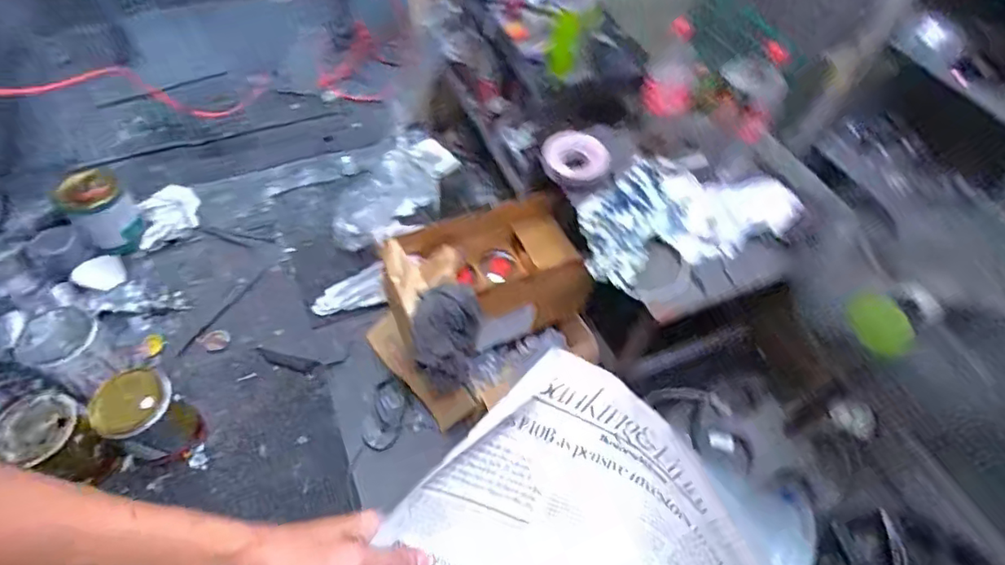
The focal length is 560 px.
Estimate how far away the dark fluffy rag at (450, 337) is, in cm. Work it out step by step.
Edge pixels: (445, 281), (445, 392)
Real size: about 24.8 cm
Size in pixels = 392 - 281 = 111 px
Depth = focal length * real size / size in pixels = 560 * 24.8 / 111 = 125.1 cm
